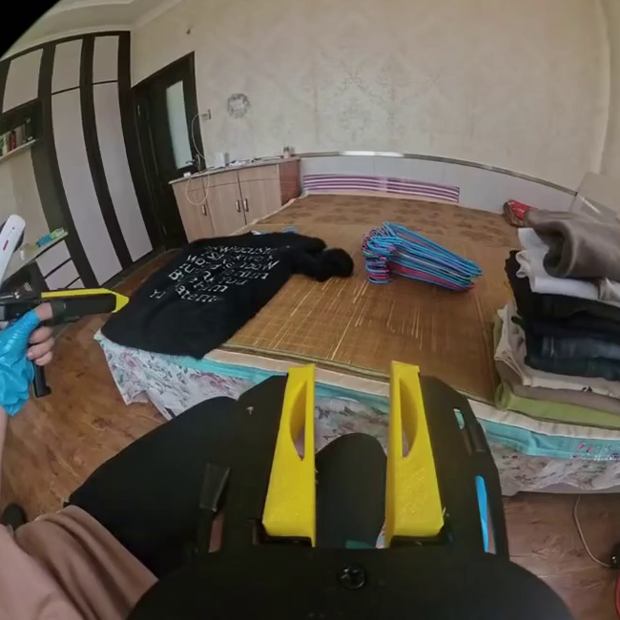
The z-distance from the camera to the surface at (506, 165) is 175 cm.
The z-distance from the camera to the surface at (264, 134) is 241 cm.
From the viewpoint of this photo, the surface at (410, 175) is 216 cm away.
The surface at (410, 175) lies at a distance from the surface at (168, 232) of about 314 cm.
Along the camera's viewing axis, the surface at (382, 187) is 227 cm out.
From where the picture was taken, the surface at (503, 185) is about 184 cm away.
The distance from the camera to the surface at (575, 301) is 27 cm.
